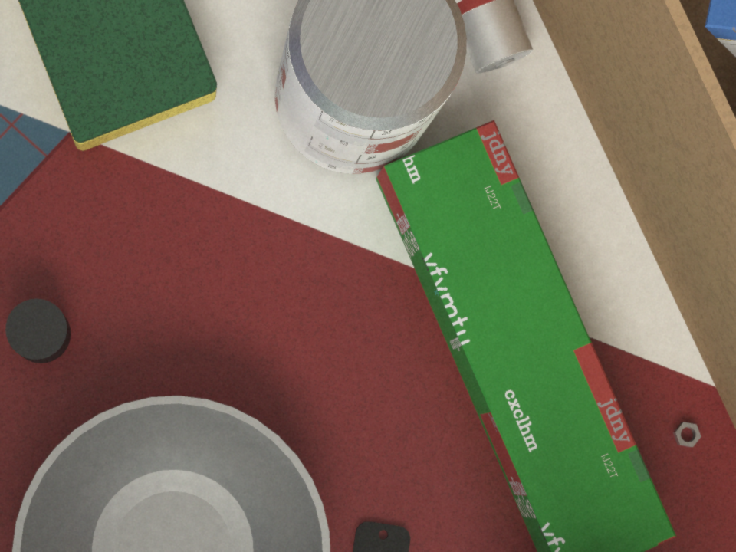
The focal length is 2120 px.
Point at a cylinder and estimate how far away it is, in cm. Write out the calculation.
Position in the image: (37, 330)
Endpoints: (14, 307), (61, 354)
Apparent size = √((61 − 14)² + (354 − 307)²) = 66 px
Real size ≈ 2.7 cm
Depth = focal length × real size ÷ apparent size = 2120 × 2.7 ÷ 66 = 86.7 cm
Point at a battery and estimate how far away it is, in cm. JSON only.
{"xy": [494, 33], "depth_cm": 87.8}
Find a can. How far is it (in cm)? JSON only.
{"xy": [366, 77], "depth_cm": 77.4}
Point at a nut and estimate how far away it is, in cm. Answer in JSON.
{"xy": [694, 430], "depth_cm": 89.4}
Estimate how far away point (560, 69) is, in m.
0.906
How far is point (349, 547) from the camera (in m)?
0.881
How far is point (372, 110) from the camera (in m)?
0.773
